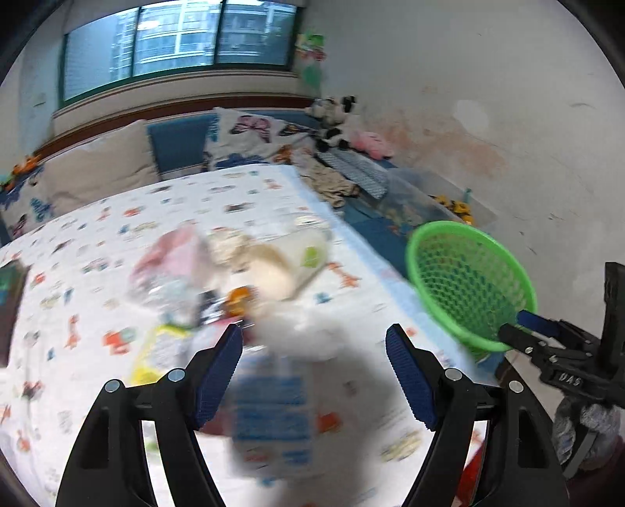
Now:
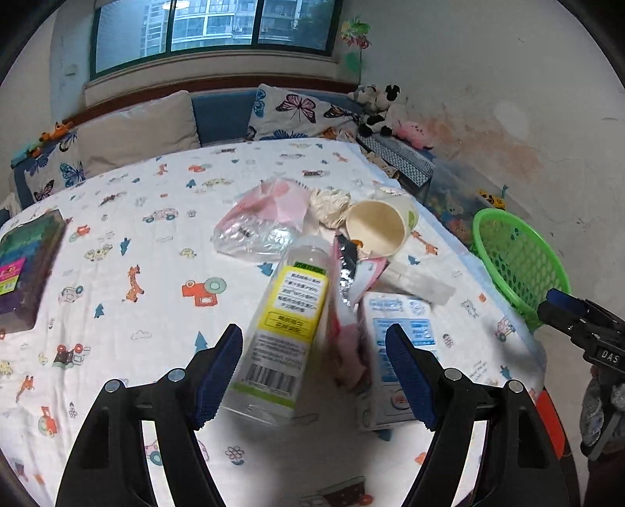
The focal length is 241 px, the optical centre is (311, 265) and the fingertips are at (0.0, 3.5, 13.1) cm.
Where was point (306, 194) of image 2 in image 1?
[203, 242]
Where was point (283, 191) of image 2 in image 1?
[184, 240]
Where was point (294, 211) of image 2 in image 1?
[188, 263]
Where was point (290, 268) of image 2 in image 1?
[161, 328]
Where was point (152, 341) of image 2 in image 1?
[85, 382]
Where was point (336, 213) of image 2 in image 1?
[234, 257]
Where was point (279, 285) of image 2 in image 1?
[150, 344]
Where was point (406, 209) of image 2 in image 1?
[304, 246]
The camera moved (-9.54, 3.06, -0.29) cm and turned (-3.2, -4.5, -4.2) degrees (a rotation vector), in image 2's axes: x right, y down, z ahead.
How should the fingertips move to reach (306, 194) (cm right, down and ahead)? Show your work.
Same point in image 1: (203, 242)
Lens distortion: too large to triangulate
Depth ≈ 27.2 cm
Right of the camera ≈ -0.6 cm
Down from the camera ≈ -8.2 cm
Offset = (right, down, depth) - fingertips = (-0.6, -8.2, 27.2) - (0.0, 3.5, 13.1) = (-0.6, -11.7, 14.1) cm
Is that point where the fingertips would close? no
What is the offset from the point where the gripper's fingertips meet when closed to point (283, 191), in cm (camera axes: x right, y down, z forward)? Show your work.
Same point in image 1: (184, 240)
Lens distortion: too large to triangulate
Depth ≈ 26.3 cm
Right of the camera ≈ -3.2 cm
Down from the camera ≈ -8.4 cm
Offset = (right, down, depth) - fingertips = (-3.2, -8.4, 26.3) - (0.0, 3.5, 13.1) = (-3.2, -11.9, 13.2) cm
Is that point where the fingertips would close? no
